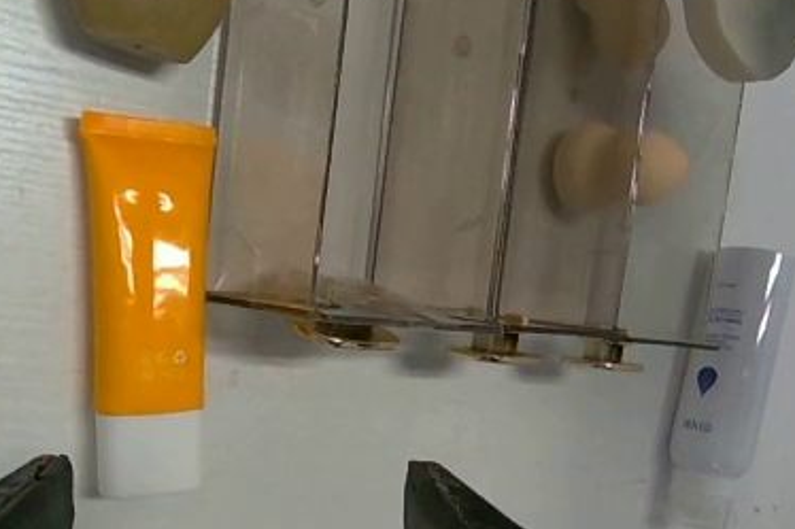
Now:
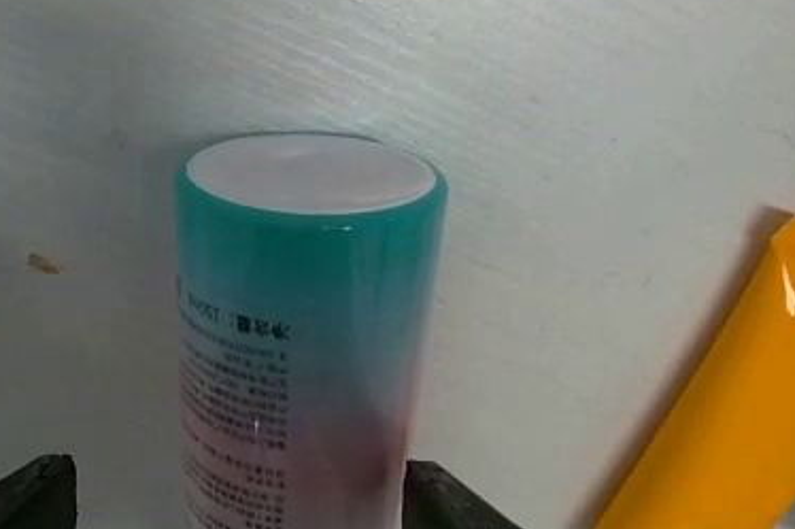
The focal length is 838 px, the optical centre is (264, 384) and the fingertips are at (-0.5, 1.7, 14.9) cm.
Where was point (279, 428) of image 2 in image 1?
out of view
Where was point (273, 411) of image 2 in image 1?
out of view
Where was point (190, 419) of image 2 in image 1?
out of view
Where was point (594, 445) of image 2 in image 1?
[58, 328]
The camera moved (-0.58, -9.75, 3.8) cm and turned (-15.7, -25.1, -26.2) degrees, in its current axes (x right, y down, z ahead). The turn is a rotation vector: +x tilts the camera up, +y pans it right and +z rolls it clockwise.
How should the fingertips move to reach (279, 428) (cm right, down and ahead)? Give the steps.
In image 1: out of view, so can't triangulate
Depth by eye ~ 13.7 cm
Right of the camera = (x - centre x) * depth / focal length = (279 - 264) * 13.7 / 838 = 0.2 cm
Down from the camera = (y - centre y) * depth / focal length = (428 - 384) * 13.7 / 838 = 0.7 cm
From the fingertips = (right, down, depth) - fingertips = (0.2, 0.7, 13.7) - (-0.5, 1.7, 14.9) = (0.7, -1.0, -1.2) cm
Is that point where the fingertips would close? maybe
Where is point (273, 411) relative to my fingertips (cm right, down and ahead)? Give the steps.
In image 1: out of view, so can't triangulate
Depth by eye ~ 13.5 cm
Right of the camera = (x - centre x) * depth / focal length = (273 - 264) * 13.5 / 838 = 0.1 cm
Down from the camera = (y - centre y) * depth / focal length = (411 - 384) * 13.5 / 838 = 0.4 cm
From the fingertips = (right, down, depth) - fingertips = (0.1, 0.4, 13.5) - (-0.5, 1.7, 14.9) = (0.6, -1.3, -1.4) cm
Is that point where the fingertips would close? no
